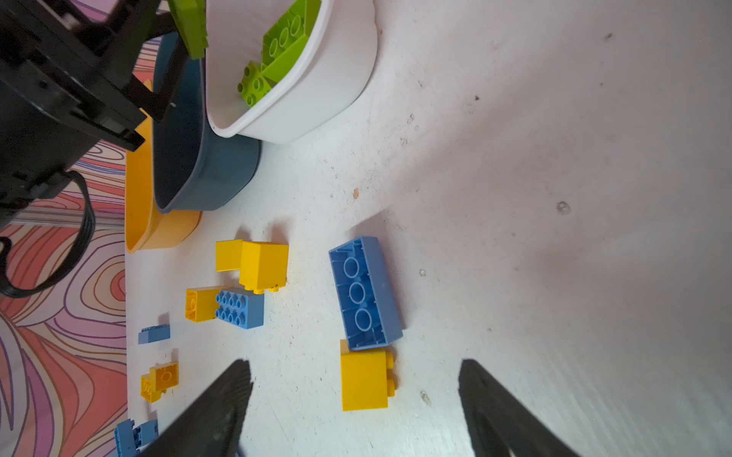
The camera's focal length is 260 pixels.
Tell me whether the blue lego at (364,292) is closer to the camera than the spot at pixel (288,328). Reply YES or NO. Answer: YES
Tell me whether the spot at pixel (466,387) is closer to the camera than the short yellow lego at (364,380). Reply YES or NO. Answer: YES
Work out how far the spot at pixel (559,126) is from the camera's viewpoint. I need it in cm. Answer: Roughly 12.3 centimeters
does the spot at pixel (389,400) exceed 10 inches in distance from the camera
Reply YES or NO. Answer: NO
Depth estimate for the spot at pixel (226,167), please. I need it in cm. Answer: Roughly 26.5 centimeters
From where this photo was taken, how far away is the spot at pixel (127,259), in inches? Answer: Roughly 27.6 inches
